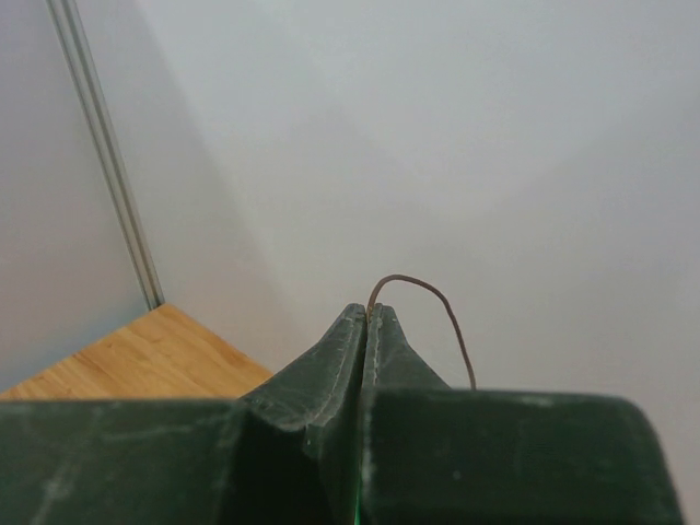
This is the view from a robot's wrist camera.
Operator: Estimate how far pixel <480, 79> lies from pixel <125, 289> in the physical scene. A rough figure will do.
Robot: As the crow flies, pixel <125, 289> to pixel <480, 79> is 91 cm.
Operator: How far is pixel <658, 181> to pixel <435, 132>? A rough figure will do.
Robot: A straight line from pixel <658, 181> to pixel <435, 132> would be 20 cm long.
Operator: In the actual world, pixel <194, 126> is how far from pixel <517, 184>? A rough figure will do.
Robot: Measured point to point, pixel <194, 126> and pixel <517, 184> are 50 cm apart.
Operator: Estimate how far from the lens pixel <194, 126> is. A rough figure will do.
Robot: Looking through the camera, pixel <194, 126> is about 70 cm away.
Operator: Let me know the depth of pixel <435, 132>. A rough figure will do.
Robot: The estimated depth of pixel <435, 132> from the camera is 44 cm.
